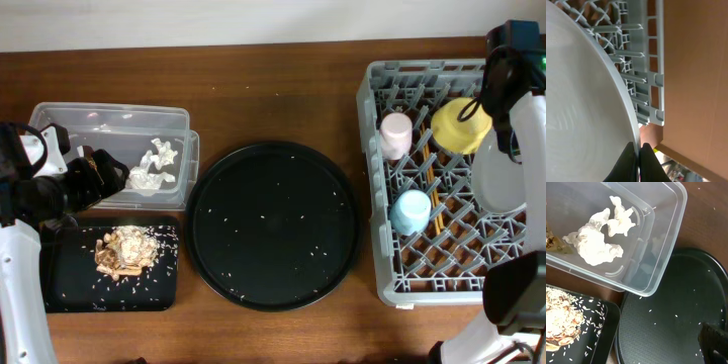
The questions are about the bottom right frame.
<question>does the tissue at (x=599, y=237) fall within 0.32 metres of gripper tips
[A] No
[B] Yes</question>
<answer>[B]</answer>
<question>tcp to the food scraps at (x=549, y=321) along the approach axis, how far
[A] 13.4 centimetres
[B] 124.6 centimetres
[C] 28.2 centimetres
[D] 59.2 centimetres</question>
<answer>[A]</answer>
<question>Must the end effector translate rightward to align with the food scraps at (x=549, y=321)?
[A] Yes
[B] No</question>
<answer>[B]</answer>
